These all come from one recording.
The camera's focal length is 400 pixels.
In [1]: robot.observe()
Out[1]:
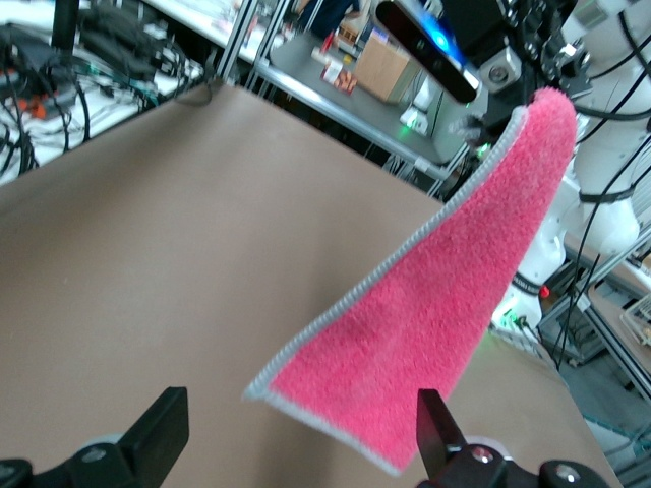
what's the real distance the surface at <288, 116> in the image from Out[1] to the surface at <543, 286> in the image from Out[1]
They're about 102.7 centimetres apart.
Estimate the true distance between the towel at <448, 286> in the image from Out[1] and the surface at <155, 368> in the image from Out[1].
Roughly 41.3 centimetres in a straight line.
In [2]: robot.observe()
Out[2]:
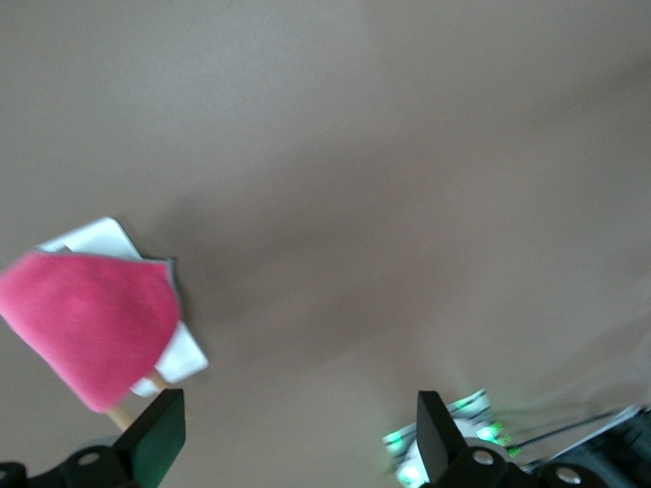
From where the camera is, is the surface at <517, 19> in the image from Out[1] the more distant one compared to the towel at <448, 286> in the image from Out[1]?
yes
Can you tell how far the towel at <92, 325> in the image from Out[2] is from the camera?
40.6 centimetres from the camera.
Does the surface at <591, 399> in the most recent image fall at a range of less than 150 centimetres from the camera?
yes
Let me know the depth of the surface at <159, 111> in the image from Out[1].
I'd say 97.7 centimetres.
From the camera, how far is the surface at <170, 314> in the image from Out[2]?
Close to 47.8 centimetres.
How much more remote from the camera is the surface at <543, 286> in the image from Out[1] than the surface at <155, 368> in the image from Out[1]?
It's 58.9 centimetres deeper.
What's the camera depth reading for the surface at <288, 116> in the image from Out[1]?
The surface at <288, 116> in the image from Out[1] sits about 146.7 centimetres away.
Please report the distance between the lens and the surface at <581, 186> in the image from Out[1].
It's about 85.9 centimetres away.
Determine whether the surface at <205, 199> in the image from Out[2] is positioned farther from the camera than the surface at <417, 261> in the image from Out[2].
no
